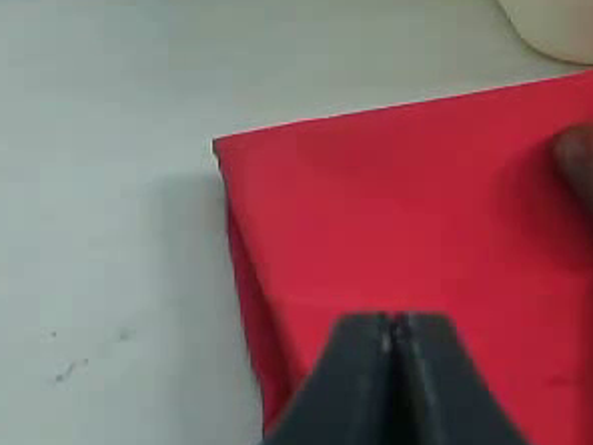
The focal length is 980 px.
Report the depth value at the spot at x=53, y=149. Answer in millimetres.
approx. 503 millimetres
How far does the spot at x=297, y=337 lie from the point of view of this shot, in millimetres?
approx. 356 millimetres
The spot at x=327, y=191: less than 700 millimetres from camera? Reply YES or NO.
YES
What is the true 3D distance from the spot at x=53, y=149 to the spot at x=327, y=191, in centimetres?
approx. 15.3 centimetres
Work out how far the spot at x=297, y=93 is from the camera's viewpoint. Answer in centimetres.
approx. 52.4 centimetres
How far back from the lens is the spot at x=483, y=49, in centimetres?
approx. 54.4 centimetres
